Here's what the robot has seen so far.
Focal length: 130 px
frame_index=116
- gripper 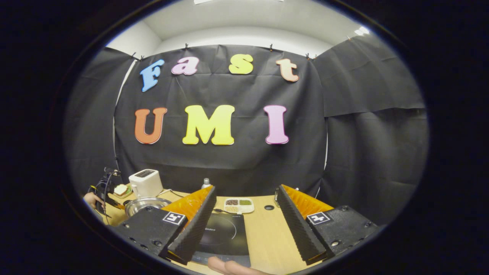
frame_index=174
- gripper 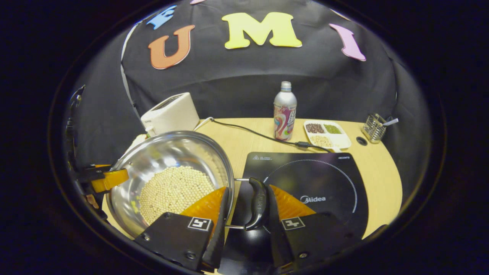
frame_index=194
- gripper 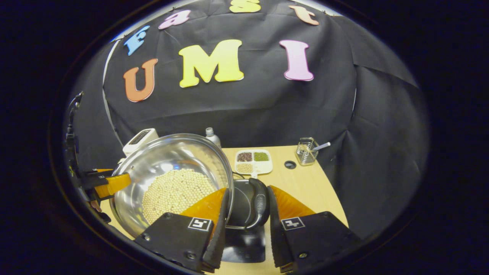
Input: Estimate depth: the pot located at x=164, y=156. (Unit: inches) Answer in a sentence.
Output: In camera coordinates, the pot located at x=164, y=156 has a depth of 8.9 in.
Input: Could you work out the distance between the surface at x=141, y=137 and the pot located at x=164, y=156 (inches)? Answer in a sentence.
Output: The straight-line distance between the surface at x=141, y=137 and the pot located at x=164, y=156 is 17.2 in.
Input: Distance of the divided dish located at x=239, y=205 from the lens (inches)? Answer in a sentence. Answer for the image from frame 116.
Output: The scene depth at the divided dish located at x=239, y=205 is 22.7 in.
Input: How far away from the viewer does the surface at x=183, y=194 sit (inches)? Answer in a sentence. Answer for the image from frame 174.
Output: The depth of the surface at x=183, y=194 is 6.9 in.
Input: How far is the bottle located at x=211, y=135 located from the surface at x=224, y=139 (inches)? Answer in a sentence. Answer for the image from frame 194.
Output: The bottle located at x=211, y=135 and the surface at x=224, y=139 sit about 11.8 in from each other.
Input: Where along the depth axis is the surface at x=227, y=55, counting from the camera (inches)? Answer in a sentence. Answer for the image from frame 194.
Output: The scene depth at the surface at x=227, y=55 is 19.0 in.
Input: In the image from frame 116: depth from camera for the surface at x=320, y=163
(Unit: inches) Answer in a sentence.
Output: The z-distance from the camera to the surface at x=320, y=163 is 32.4 in.
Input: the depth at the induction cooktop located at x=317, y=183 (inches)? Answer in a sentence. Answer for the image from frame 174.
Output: The induction cooktop located at x=317, y=183 is at a depth of 7.4 in.
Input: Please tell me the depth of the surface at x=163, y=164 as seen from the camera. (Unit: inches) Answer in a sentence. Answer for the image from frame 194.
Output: The surface at x=163, y=164 sits 8.8 in from the camera.
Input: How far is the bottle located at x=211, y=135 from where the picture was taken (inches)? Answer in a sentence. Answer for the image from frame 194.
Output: The camera is separated from the bottle located at x=211, y=135 by 17.4 in.
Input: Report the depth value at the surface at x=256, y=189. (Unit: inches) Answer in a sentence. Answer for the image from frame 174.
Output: The range from the camera to the surface at x=256, y=189 is 4.7 in.
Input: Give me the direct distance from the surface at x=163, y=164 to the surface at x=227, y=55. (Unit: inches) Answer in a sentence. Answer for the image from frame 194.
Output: The real-world distance between the surface at x=163, y=164 and the surface at x=227, y=55 is approximately 24.7 in.
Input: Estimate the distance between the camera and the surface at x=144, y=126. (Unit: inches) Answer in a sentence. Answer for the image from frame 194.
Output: The depth of the surface at x=144, y=126 is 23.4 in.
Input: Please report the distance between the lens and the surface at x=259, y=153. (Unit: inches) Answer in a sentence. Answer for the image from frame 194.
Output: Judging by eye, the surface at x=259, y=153 is 22.3 in from the camera.
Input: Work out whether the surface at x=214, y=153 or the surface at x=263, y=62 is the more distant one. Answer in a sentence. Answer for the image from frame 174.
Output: Checking the surface at x=214, y=153 against the surface at x=263, y=62, the farther from the camera turns out to be the surface at x=263, y=62.
